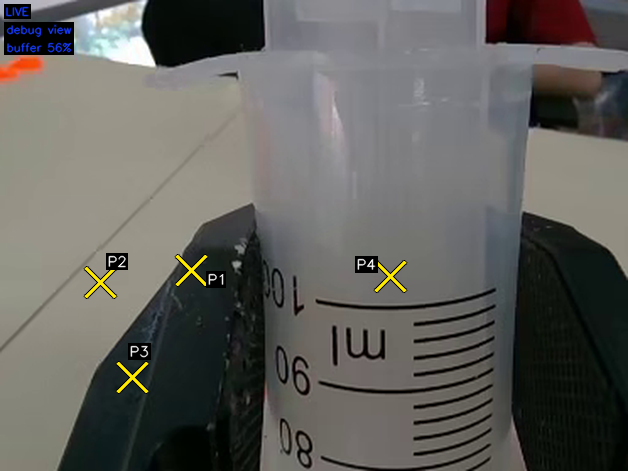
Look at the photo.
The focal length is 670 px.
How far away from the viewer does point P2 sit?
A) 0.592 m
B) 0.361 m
B
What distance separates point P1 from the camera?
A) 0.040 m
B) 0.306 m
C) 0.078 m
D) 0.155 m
C
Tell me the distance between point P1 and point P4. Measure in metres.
0.023 m.
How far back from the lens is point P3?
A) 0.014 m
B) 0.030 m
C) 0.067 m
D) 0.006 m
C
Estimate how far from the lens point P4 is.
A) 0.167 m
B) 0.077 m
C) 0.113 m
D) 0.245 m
B
